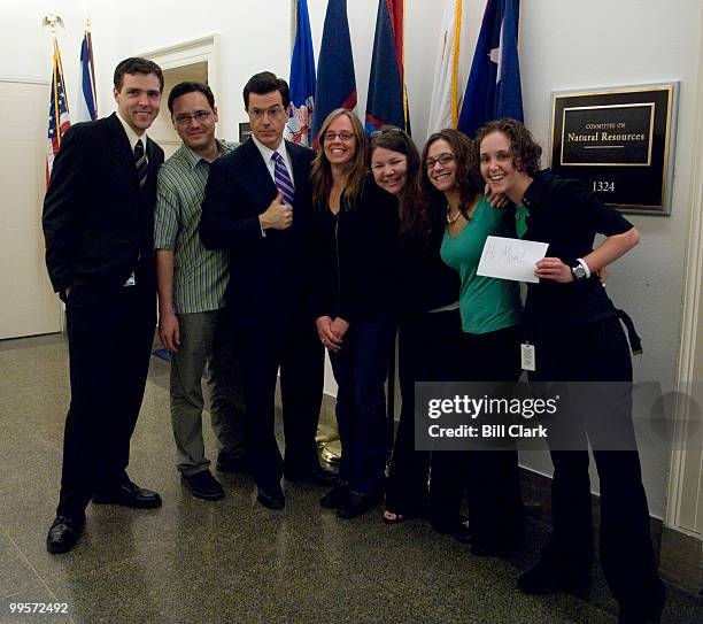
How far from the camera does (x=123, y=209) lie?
2484mm

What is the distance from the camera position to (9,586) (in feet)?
7.26

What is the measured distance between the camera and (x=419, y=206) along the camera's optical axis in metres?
2.41

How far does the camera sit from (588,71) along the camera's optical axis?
243 cm

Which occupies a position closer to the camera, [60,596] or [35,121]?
[60,596]

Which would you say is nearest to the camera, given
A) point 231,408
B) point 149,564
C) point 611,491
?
point 611,491

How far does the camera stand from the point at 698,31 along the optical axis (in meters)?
2.12

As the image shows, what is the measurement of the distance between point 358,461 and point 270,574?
54 centimetres

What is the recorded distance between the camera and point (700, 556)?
2.21 m

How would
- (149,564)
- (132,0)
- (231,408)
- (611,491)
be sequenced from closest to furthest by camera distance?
(611,491) → (149,564) → (231,408) → (132,0)

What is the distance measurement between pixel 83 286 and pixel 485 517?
5.09 ft

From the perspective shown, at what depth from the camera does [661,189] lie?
88.4 inches

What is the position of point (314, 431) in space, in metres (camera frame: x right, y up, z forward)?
(-0.15, -0.49, 3.01)

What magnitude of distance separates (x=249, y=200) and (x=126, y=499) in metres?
1.24

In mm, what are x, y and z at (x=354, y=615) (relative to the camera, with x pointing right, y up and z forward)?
(8, -875, 2096)

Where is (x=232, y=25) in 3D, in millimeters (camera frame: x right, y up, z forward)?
(-678, 1631, 4141)

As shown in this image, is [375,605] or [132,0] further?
[132,0]

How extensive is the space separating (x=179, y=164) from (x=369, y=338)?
95 centimetres

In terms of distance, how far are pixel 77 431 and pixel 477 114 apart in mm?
1840

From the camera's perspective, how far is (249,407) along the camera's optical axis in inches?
109

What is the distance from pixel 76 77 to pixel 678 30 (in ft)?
15.6

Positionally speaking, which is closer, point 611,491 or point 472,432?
point 611,491

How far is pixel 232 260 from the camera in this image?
2688 mm
